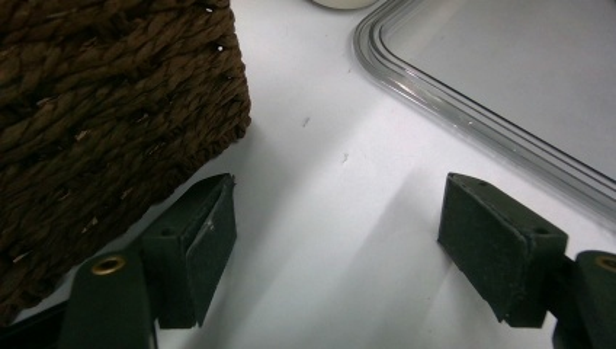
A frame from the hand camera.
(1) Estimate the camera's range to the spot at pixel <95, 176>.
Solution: Its depth is about 80 mm.
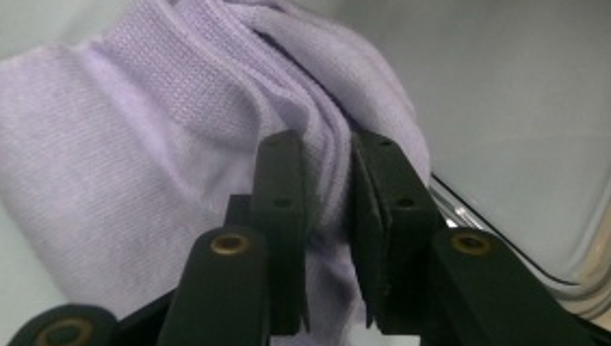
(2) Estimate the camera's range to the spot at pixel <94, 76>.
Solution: Its depth is about 86 mm.
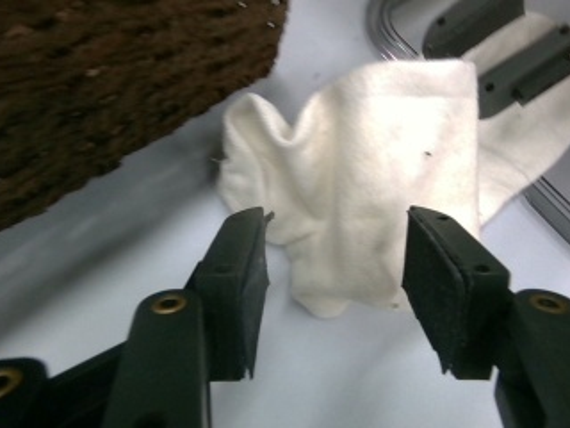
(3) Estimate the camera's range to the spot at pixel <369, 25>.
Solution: Its depth is about 195 mm.
